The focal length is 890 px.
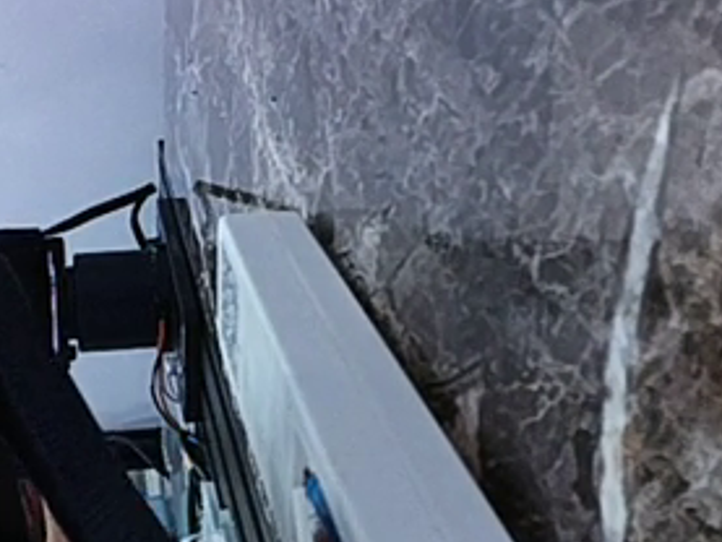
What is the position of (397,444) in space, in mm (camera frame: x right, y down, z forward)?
(5, 23, 119)

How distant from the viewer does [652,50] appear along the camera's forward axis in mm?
78

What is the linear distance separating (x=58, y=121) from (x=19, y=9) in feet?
0.32

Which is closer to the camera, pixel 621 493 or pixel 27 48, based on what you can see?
pixel 621 493

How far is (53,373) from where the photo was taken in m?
0.12

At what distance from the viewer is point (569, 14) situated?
9.2 centimetres

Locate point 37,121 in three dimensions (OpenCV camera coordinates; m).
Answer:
(-0.258, -0.126, 0.684)

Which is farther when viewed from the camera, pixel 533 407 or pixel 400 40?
pixel 400 40

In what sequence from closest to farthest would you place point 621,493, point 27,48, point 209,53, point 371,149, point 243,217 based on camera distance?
point 621,493, point 371,149, point 243,217, point 209,53, point 27,48

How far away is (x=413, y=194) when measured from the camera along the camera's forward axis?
5.59 inches

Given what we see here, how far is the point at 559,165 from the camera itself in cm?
9.6

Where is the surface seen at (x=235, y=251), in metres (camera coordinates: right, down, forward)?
(-0.026, -0.004, 0.184)

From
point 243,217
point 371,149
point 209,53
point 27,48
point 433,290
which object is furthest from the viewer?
point 27,48

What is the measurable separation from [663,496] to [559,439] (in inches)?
0.83

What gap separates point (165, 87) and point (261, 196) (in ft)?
1.30

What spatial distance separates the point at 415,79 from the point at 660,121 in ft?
0.22

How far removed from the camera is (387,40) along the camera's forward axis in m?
0.15

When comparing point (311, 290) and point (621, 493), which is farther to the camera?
point (311, 290)

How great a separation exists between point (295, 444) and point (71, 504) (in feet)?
0.13

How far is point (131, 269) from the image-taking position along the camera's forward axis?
1.745ft

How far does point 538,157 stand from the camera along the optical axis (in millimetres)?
101

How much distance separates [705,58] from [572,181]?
2.5 cm

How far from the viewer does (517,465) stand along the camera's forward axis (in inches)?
4.24
